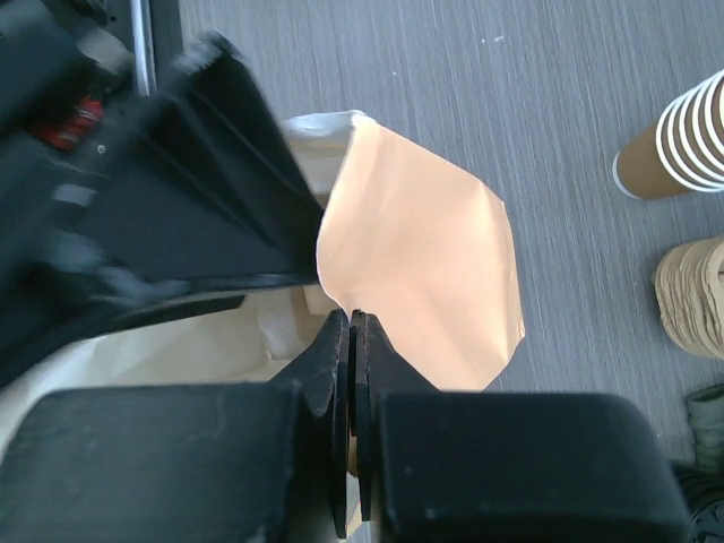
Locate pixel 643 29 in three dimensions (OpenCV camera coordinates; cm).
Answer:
(30.1, -25.9, 47.1)

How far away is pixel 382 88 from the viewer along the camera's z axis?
1.515ft

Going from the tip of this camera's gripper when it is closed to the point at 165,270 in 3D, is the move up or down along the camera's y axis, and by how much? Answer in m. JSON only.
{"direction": "up", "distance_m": 0.018}

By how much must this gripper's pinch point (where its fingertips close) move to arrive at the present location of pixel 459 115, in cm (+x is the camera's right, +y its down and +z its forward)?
(10.3, -18.0, 31.2)

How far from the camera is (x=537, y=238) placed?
0.45m

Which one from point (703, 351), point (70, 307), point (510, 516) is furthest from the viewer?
point (703, 351)

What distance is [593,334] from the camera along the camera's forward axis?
44.8 cm

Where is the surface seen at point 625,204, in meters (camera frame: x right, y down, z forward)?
(0.273, -0.070, 0.458)

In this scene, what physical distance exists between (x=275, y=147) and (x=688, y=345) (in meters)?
0.43

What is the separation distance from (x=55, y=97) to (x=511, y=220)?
1.376 ft

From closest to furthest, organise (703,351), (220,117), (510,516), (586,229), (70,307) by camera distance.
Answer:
(510,516) → (70,307) → (220,117) → (703,351) → (586,229)

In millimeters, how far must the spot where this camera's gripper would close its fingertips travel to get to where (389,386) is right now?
65

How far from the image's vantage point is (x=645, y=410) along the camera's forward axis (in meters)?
0.44

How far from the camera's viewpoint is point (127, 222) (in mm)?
97

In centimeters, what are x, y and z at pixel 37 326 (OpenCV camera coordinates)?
(-6.3, 1.1, 8.5)

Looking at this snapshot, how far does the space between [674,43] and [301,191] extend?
532mm

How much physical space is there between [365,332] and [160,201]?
61 mm

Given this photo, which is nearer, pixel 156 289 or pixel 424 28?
pixel 156 289

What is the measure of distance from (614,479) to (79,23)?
472mm

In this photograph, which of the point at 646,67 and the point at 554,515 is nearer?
the point at 554,515

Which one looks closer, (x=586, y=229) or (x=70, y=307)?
(x=70, y=307)

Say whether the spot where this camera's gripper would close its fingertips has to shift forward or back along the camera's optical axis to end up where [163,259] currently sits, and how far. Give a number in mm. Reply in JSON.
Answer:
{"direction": "back", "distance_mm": 48}

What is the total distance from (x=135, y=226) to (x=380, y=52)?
1.419 feet

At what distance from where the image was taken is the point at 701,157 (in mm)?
336

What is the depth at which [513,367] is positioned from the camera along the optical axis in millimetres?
445

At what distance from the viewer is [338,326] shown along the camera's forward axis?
4.98 inches

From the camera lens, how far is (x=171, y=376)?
1.398ft
